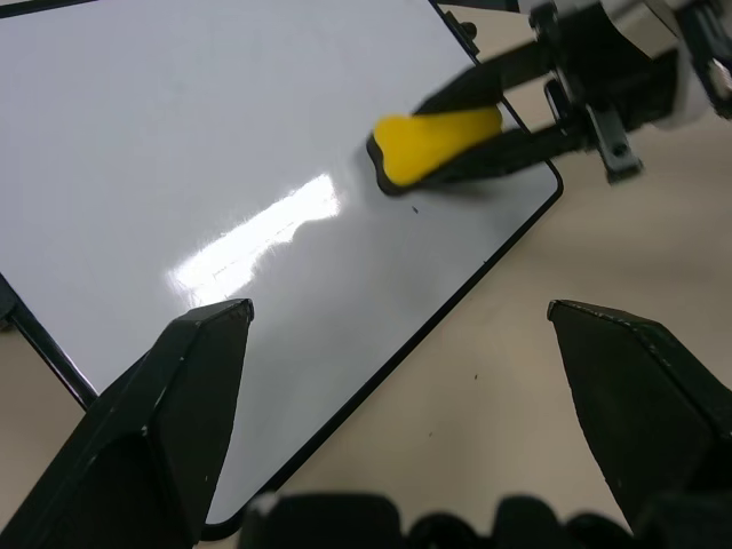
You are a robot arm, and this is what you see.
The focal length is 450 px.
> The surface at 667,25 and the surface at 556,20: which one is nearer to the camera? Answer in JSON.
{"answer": "surface at 667,25"}
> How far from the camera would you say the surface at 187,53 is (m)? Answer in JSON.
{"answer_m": 0.19}
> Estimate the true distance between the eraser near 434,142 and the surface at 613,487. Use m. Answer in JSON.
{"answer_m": 0.16}
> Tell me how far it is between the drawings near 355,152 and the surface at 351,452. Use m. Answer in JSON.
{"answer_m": null}
